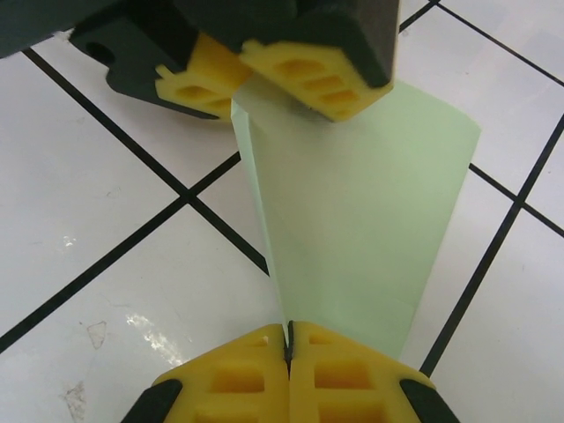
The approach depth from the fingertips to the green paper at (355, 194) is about 5 centimeters.
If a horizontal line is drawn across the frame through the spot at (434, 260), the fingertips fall below it.
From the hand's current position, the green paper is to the right.
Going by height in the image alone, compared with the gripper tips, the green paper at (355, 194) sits higher.
